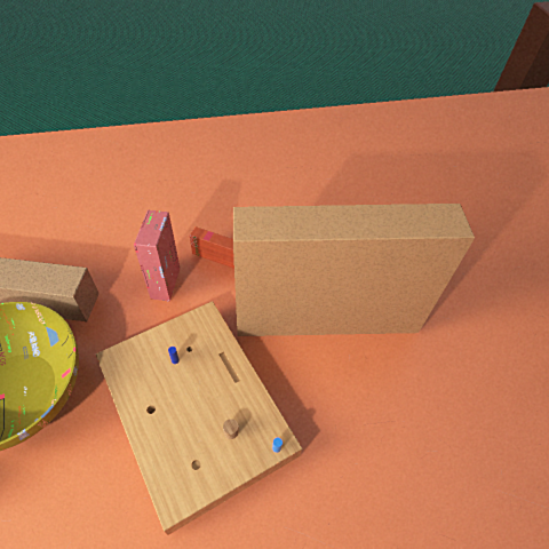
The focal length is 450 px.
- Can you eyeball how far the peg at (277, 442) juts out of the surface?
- approximately 1.5 cm
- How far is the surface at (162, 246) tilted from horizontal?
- approximately 89°
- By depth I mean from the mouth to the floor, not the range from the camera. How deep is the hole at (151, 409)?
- approximately 1.0 cm
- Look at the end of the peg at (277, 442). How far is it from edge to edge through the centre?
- approximately 0.7 cm
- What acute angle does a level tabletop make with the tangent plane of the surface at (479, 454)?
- approximately 0°
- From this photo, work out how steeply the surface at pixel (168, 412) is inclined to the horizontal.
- approximately 0°
